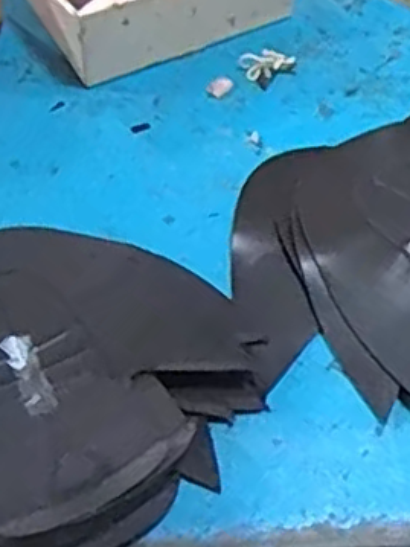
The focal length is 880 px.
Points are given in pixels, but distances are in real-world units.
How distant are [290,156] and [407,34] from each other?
16.7 cm

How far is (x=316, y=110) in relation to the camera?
606mm

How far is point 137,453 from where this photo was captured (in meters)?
0.416

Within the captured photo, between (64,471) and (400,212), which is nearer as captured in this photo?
(64,471)

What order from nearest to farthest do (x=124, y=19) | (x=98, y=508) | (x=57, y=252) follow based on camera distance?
(x=98, y=508)
(x=57, y=252)
(x=124, y=19)

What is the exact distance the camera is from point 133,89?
61.1 centimetres

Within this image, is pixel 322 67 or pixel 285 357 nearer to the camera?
pixel 285 357

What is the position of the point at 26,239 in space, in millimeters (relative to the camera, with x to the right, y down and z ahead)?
(-101, -19, 493)

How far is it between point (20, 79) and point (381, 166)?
25.9 centimetres

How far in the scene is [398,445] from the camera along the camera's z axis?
0.462 meters

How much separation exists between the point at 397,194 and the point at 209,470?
20.5cm

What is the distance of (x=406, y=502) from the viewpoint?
44.7 cm

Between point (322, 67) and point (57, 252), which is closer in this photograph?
point (57, 252)

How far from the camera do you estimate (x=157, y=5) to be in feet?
1.922

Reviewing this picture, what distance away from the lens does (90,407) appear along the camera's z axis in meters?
0.432

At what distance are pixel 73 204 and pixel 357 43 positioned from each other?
0.258m

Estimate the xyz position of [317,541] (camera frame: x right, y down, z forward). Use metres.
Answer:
(0.055, 0.130, 0.438)

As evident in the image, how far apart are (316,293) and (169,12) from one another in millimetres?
228

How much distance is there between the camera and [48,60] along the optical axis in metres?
0.633

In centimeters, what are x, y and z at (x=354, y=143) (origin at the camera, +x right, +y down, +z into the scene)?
(9.8, -8.5, 57.2)

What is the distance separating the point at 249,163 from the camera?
22.49 inches

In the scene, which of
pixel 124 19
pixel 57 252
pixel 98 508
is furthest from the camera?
pixel 124 19

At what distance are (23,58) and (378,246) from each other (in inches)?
11.61
